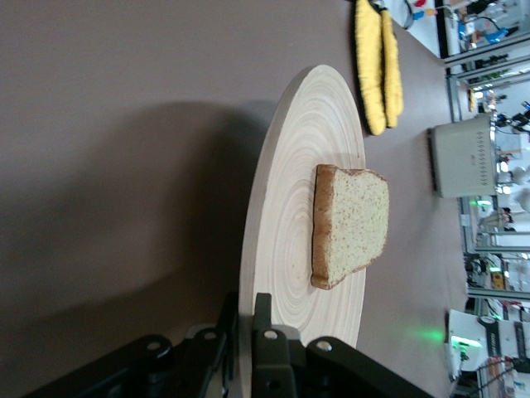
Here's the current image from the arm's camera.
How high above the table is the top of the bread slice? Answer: 3.3 inches
